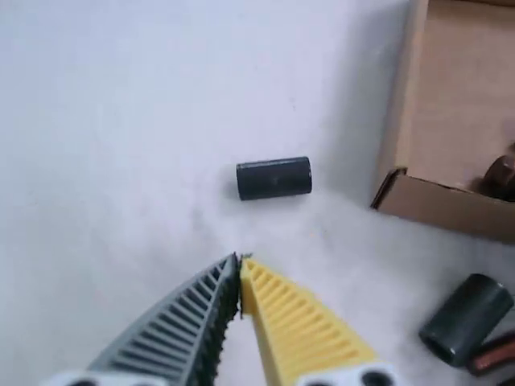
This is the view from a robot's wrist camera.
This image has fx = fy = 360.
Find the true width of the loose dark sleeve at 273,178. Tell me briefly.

Just about 18 mm.

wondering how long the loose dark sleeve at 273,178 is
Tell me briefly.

I'd say 35 mm.

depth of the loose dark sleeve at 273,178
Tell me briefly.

I'd estimate 174 mm.

